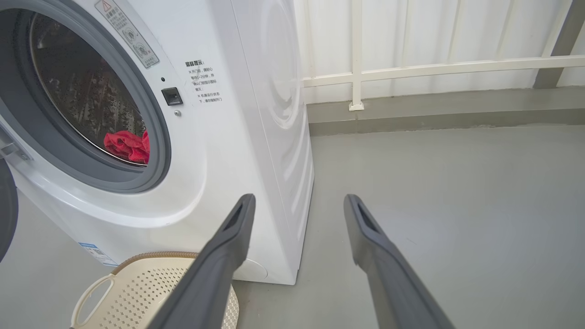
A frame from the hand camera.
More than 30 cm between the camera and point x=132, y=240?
Yes.
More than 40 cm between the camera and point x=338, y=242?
Yes.
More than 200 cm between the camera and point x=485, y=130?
No.
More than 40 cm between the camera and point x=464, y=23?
Yes.
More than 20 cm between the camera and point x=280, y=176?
Yes.
